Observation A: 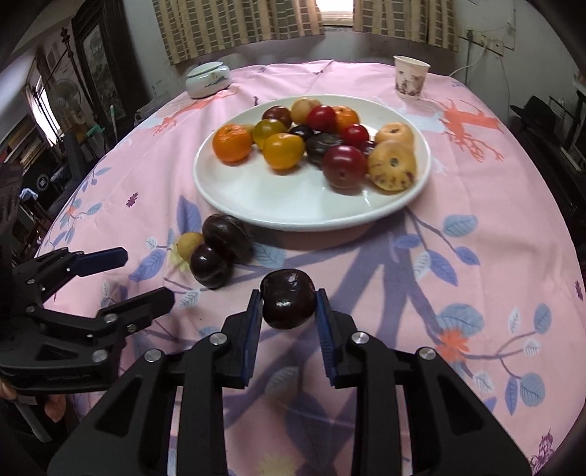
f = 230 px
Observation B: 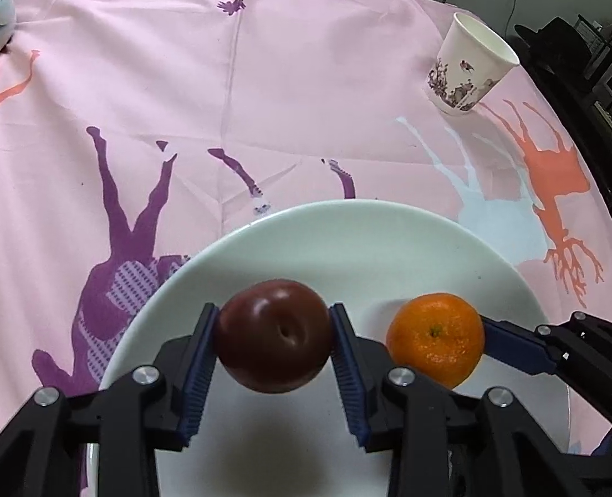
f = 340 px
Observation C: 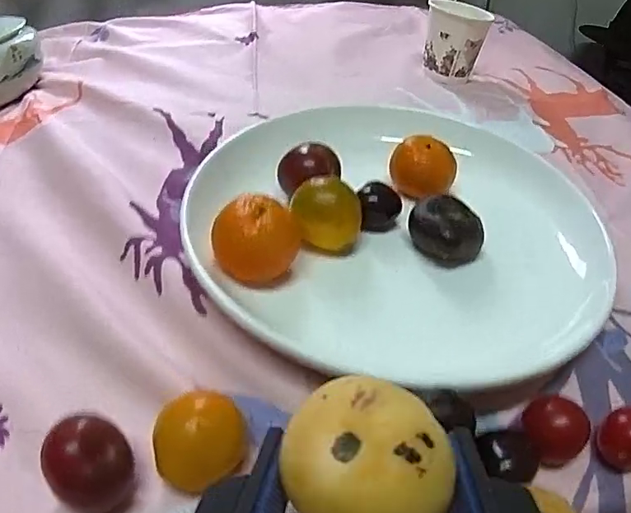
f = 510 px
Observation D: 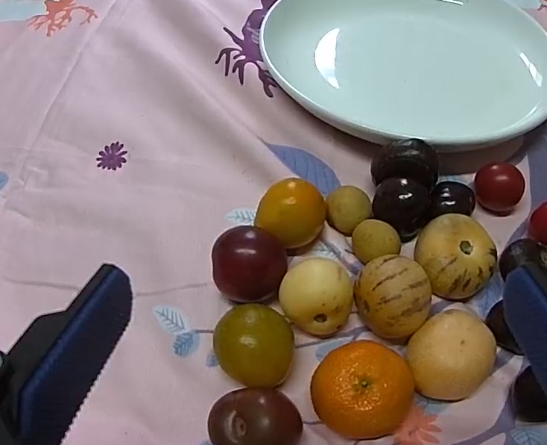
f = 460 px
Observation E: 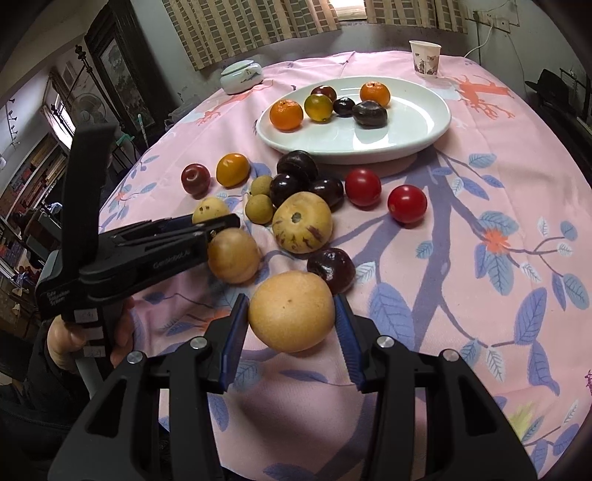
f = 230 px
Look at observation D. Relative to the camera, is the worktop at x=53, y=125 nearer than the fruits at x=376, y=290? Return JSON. {"answer": false}
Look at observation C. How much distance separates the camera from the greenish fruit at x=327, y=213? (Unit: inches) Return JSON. {"answer_in": 10.9}
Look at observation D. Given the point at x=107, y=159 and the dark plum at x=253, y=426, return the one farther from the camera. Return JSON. {"answer": "point at x=107, y=159"}
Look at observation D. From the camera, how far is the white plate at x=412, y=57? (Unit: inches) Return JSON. {"answer_in": 14.2}
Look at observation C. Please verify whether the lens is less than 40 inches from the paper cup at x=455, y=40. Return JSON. {"answer": true}
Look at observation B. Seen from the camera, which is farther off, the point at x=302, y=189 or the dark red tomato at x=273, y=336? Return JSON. {"answer": "point at x=302, y=189"}
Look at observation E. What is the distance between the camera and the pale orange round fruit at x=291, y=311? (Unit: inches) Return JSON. {"answer_in": 4.0}
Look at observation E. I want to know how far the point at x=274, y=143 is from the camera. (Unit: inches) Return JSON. {"answer_in": 8.8}
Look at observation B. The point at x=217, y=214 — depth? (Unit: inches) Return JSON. {"answer_in": 7.2}
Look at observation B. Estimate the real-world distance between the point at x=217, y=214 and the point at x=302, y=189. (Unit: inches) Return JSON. {"answer_in": 2.2}
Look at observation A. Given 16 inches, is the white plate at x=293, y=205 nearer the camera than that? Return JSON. {"answer": true}
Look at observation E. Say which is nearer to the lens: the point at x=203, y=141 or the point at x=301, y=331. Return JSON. {"answer": "point at x=301, y=331"}
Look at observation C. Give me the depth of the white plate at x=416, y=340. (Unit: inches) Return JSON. {"answer_in": 9.7}
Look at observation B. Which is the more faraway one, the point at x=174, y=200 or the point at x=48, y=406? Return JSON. {"answer": "point at x=174, y=200"}
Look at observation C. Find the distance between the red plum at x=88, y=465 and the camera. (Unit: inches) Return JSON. {"answer_in": 6.5}
